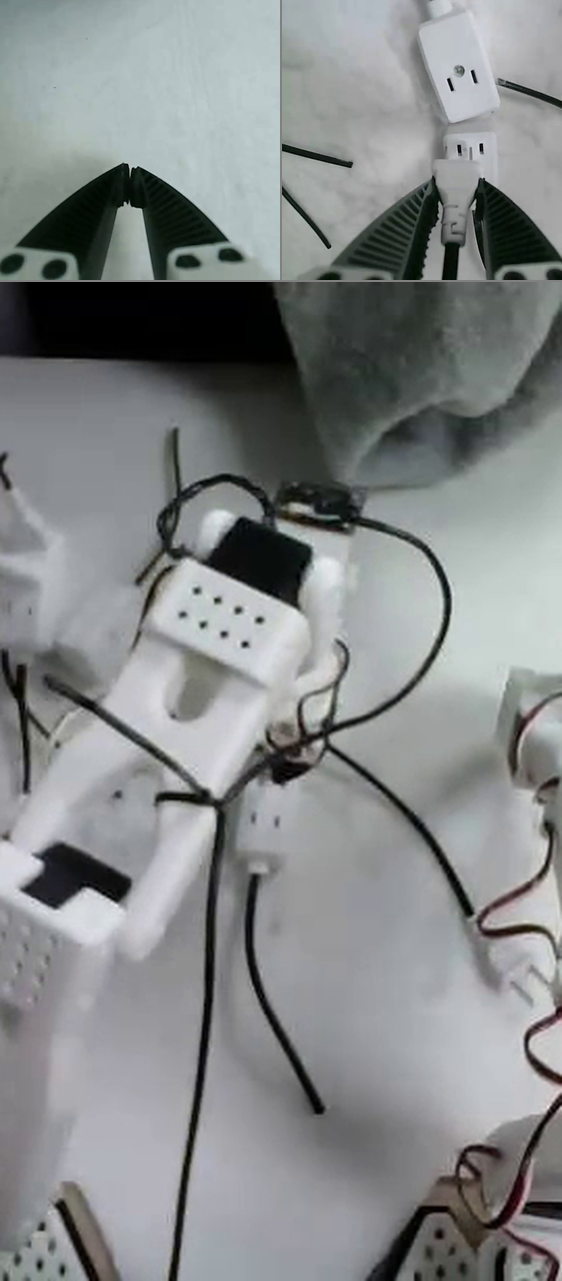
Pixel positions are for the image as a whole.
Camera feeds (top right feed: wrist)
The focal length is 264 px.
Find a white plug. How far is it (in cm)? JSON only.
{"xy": [456, 175], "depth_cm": 12.4}
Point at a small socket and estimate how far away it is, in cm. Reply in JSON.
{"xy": [487, 153], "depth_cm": 15.2}
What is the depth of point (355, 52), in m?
0.141
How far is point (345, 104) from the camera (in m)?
0.154
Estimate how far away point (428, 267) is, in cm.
21.7
